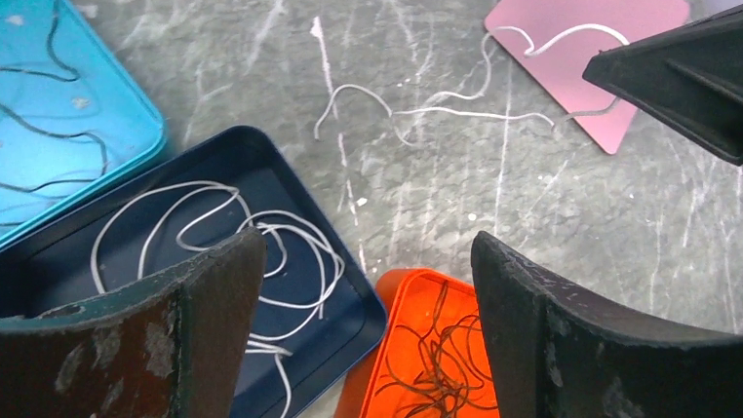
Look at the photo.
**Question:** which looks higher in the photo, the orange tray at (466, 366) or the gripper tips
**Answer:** In the photo, the gripper tips appear higher than the orange tray at (466, 366).

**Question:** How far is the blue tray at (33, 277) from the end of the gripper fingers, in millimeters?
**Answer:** Approximately 260 millimeters.

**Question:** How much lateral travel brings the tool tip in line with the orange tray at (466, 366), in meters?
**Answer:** Maybe 0.079 meters to the right.

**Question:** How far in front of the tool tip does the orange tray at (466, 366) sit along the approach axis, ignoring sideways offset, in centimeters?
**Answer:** That'd be 3.1 centimeters.

